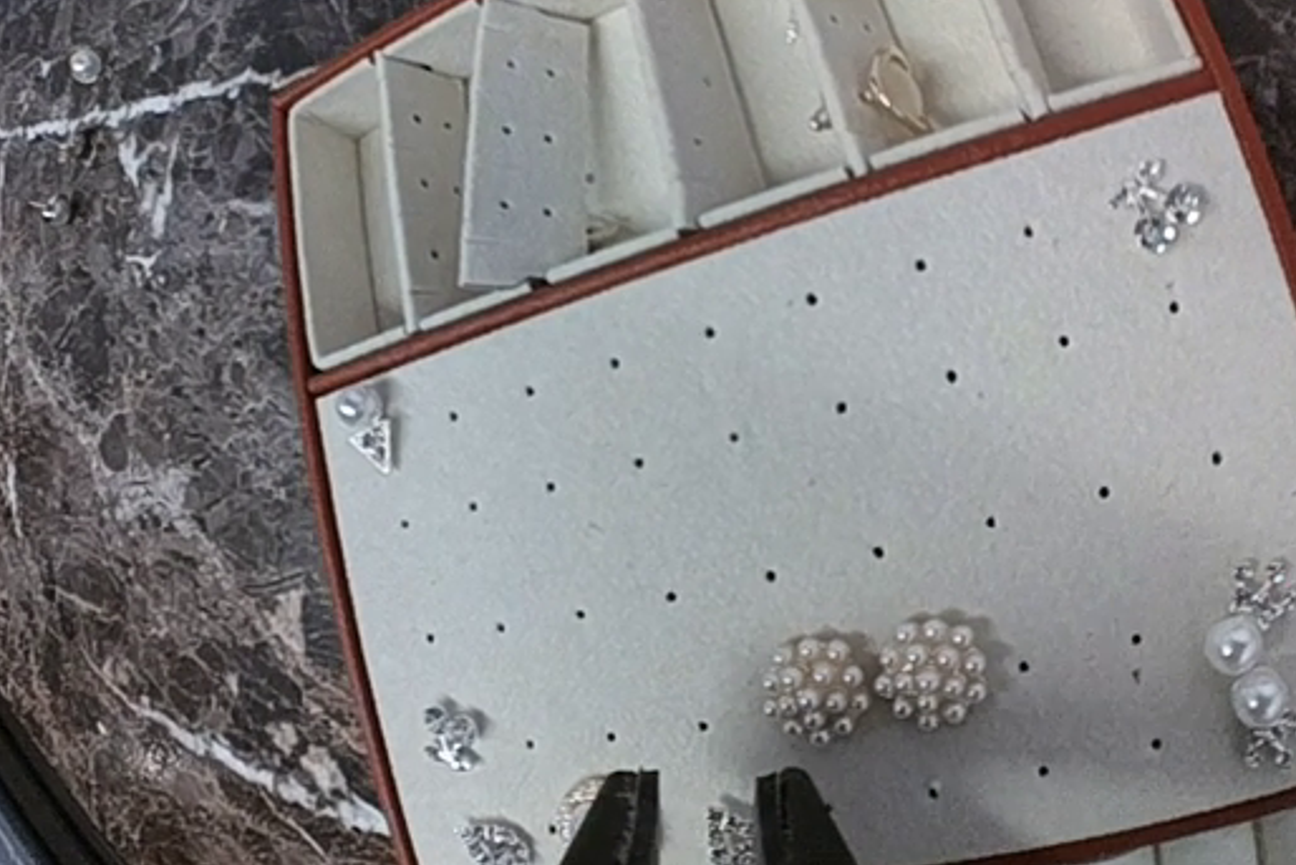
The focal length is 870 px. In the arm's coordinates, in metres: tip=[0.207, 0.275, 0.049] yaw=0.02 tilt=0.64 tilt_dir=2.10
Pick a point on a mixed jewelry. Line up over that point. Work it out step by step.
Mixed jewelry: at (888, 679)
Spot straight below the gripper: (745, 765)
Offset right in the picture ~ 0.019 m
Offset up in the picture ~ 0.015 m
Picture right, in the arm's axes = (cos(yaw), sin(yaw)) = (cos(0.02), sin(0.02)) = (1.000, 0.020)
Picture up, in the arm's axes = (-sin(yaw), cos(yaw)) = (-0.020, 1.000)
Move = offset right * picture right + offset up * picture up = 0.019 * (1.000, 0.020) + 0.015 * (-0.020, 1.000) = (0.019, 0.015) m
Target = tip + move = (0.207, 0.275) + (0.019, 0.015) = (0.226, 0.290) m
Length of the move = sqrt(0.019**2 + 0.015**2) = 0.024 m
Lined up before the move (within 0.02 m)? 0.024 >= 0.02, so no
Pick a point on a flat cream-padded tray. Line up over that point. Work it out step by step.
Flat cream-padded tray: at (676, 442)
Spot straight below the gripper: (745, 765)
Offset right in the picture ~ -0.009 m
Offset up in the picture ~ 0.044 m
Picture right, in the arm's axes = (cos(yaw), sin(yaw)) = (cos(0.02), sin(0.02)) = (1.000, 0.020)
Picture up, in the arm's axes = (-sin(yaw), cos(yaw)) = (-0.020, 1.000)
Move = offset right * picture right + offset up * picture up = -0.009 * (1.000, 0.020) + 0.044 * (-0.020, 1.000) = (-0.010, 0.044) m
Target = tip + move = (0.207, 0.275) + (-0.010, 0.044) = (0.197, 0.319) m
Length of the move = sqrt((-0.010)**2 + 0.044**2) = 0.045 m
Lined up before the move (within 0.02 m)? 0.045 >= 0.02, so no
